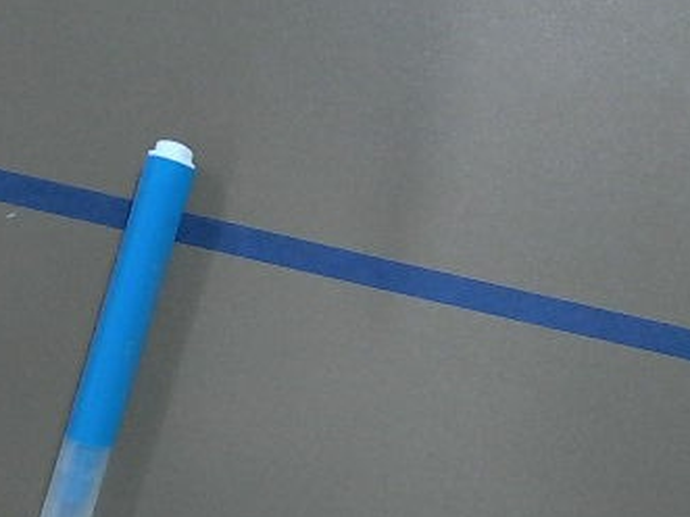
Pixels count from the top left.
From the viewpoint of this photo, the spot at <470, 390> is 31.5 cm away.
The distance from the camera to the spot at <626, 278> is 32.0 cm.
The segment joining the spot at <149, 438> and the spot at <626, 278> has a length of 16.6 cm.
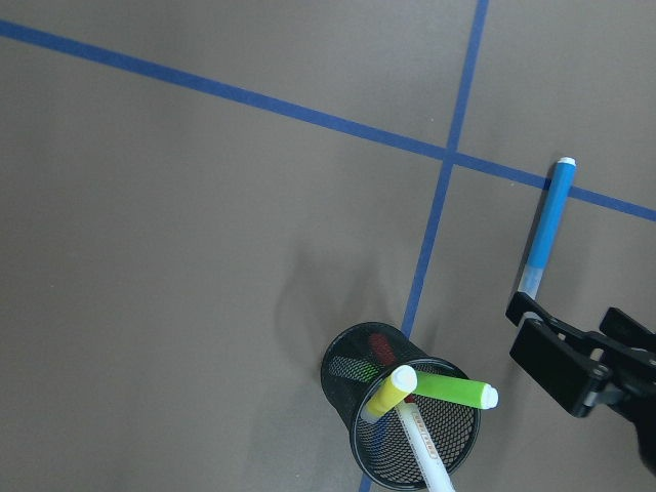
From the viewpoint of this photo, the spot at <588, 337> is 27.8 cm away.
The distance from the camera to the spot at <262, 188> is 35.8 cm.
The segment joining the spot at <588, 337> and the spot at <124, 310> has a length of 30.7 cm.
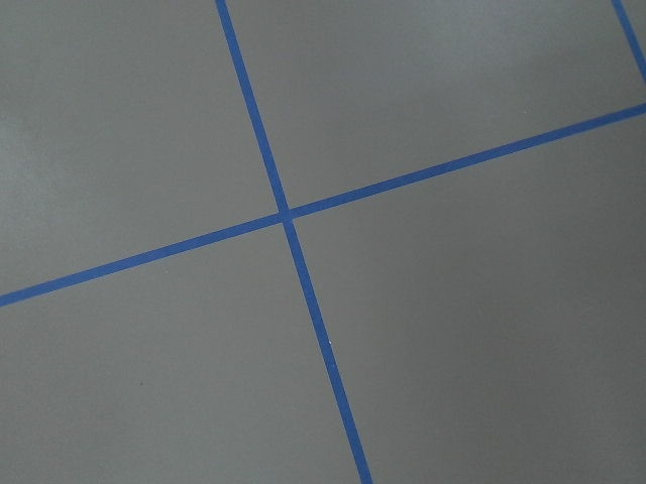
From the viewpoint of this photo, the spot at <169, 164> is 46.2 cm away.
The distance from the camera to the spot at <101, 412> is 43.3 cm.
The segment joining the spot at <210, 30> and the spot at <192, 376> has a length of 34.6 cm.
